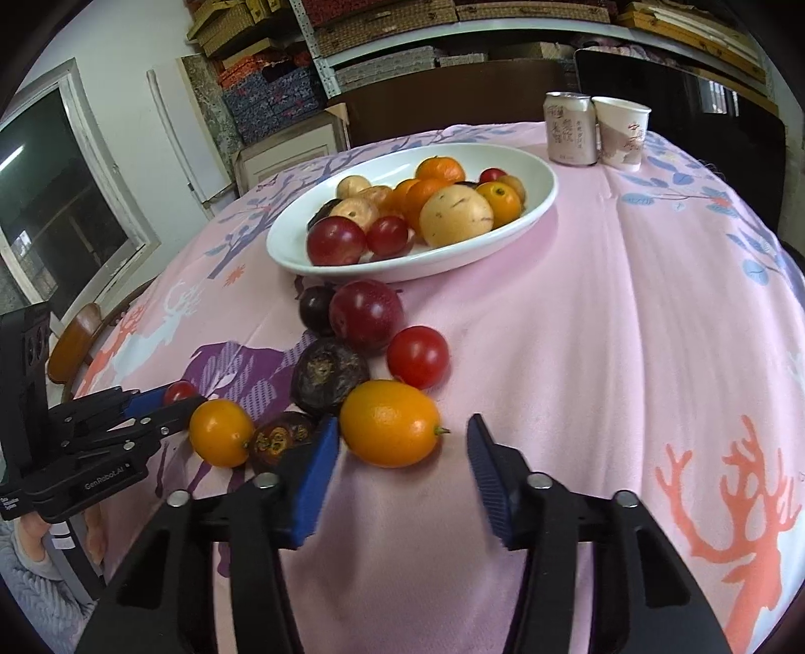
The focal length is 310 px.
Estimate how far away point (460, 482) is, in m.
0.115
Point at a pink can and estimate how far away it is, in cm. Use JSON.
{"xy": [571, 128], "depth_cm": 24.8}
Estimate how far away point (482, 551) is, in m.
0.093
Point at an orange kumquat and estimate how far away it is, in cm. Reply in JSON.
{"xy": [390, 422], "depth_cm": 11.1}
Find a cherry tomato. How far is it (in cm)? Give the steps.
Position in the image: (418, 355)
Endpoints: (390, 342), (449, 369)
Size in pixels = √((449 - 390)² + (369 - 342)²) = 65 px
True size ≈ 3.0 cm
Depth = focal length · true size / size in pixels = 310 · 3.0 / 65 = 14.3 cm
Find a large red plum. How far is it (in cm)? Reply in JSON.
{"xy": [366, 315], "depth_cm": 15.1}
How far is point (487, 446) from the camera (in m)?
0.090
